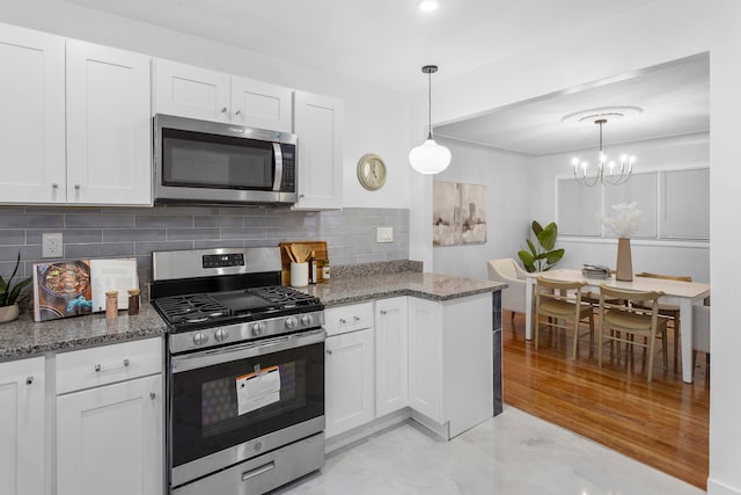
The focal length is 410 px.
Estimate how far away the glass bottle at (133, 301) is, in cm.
191.2
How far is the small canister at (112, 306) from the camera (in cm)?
183.9
